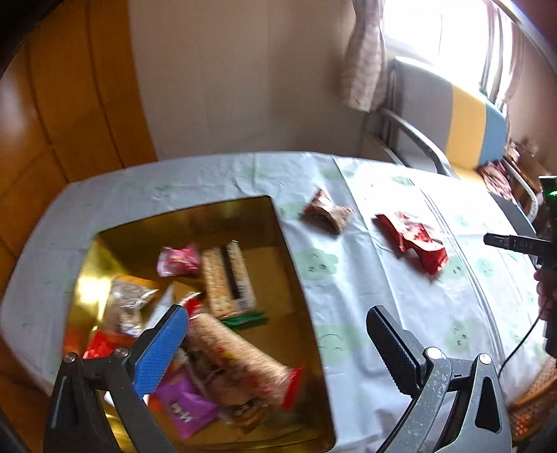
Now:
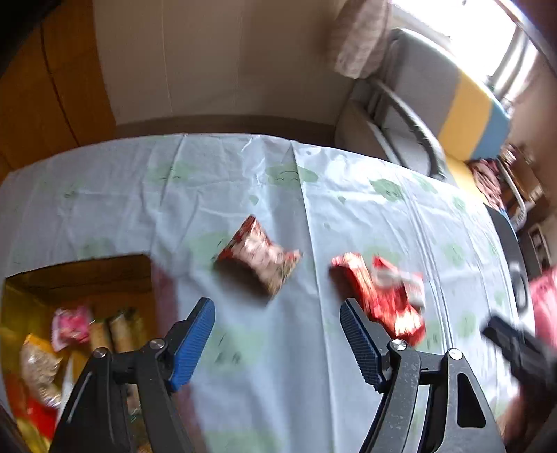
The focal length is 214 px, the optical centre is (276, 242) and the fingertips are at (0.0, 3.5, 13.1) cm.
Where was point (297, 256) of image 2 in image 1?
[351, 210]
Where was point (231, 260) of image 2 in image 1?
[312, 210]
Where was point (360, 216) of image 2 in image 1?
[386, 194]
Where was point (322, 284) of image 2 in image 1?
[369, 227]
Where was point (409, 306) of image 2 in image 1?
[431, 239]
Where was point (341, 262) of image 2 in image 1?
[379, 214]
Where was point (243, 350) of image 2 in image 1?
[326, 263]
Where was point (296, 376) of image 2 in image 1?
[365, 279]
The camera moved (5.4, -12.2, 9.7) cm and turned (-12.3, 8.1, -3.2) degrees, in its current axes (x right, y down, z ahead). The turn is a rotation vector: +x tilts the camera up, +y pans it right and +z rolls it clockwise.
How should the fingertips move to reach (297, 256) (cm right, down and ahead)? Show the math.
Same point in image 1: (351, 210)
Lens distortion: small
Without the rotation = (351, 210) rotated by (12.3, -8.1, 3.2) degrees = (324, 167)
Shift in y = 167 − 256 = -89 px
Pixels from centre = 167 − 242 = -75 px
Depth = (focal length × move down − pixels from centre × move ahead) ÷ shift = (214 × (-12.2) − (-75) × 9.7) ÷ (-89) = (-2610.8 − (-727.5)) ÷ (-89) = -1883.3 ÷ (-89) = 21.2 cm
Right of the camera = (x − centre x) × depth ÷ focal length = (297 − 276) × 21.2 ÷ 214 = 2.1 cm
Down from the camera = (y − centre y) × depth ÷ focal length = (256 − 242) × 21.2 ÷ 214 = 1.4 cm
Offset = (right, down, depth) − fingertips = (2.1, 1.4, 21.2) − (0.0, 3.5, 13.1) = (2.1, -2.1, 8.1) cm
Would the fingertips close on that exact spot? no
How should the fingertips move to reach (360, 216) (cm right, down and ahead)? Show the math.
Same point in image 1: (386, 194)
Lens distortion: too large to triangulate
Estimated depth ≈ 25.6 cm
Right of the camera ≈ 10.7 cm
Down from the camera ≈ -3.4 cm
Offset = (right, down, depth) − fingertips = (10.7, -3.4, 25.6) − (0.0, 3.5, 13.1) = (10.7, -6.9, 12.5) cm
Would the fingertips close on that exact spot? no
